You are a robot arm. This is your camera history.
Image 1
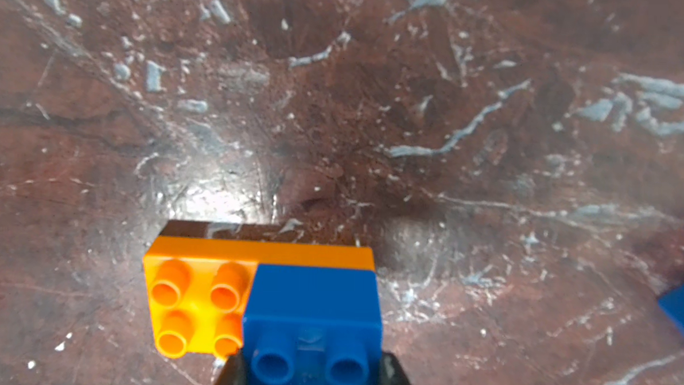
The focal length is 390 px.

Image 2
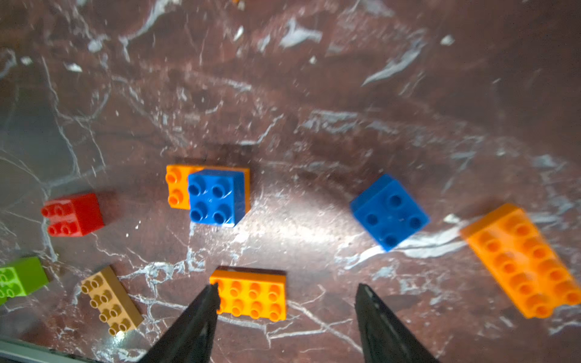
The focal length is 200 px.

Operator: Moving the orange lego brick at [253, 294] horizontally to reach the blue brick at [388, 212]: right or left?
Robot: Right
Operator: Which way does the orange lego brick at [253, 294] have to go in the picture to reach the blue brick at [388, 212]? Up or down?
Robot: Up
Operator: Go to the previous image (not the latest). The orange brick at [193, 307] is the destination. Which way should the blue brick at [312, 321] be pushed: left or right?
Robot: Left
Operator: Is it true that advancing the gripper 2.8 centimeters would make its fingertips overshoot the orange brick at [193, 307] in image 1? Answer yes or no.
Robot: Yes
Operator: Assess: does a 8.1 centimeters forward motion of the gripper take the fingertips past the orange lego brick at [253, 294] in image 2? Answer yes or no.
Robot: Yes
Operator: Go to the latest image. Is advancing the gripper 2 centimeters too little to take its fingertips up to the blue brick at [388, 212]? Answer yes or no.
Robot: Yes
